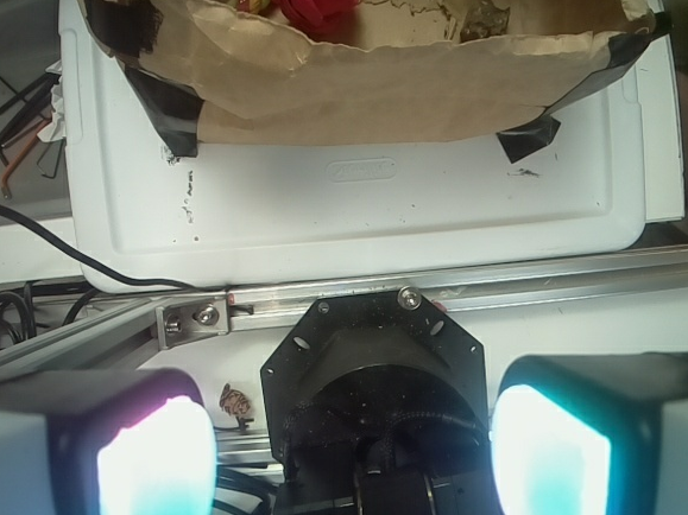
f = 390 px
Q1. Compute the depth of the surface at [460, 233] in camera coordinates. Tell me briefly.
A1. The z-distance from the camera to the surface at [460, 233] is 28.2 centimetres.

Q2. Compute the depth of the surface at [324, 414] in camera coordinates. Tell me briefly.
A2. The z-distance from the camera to the surface at [324, 414] is 20.8 centimetres.

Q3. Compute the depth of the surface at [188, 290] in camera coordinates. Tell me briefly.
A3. The z-distance from the camera to the surface at [188, 290] is 29.1 centimetres.

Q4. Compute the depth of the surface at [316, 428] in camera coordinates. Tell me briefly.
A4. The z-distance from the camera to the surface at [316, 428] is 20.8 centimetres.

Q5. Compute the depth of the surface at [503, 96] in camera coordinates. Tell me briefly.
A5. The z-distance from the camera to the surface at [503, 96] is 18.4 centimetres.

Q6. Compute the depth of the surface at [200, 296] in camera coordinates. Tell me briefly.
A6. The z-distance from the camera to the surface at [200, 296] is 28.4 centimetres.

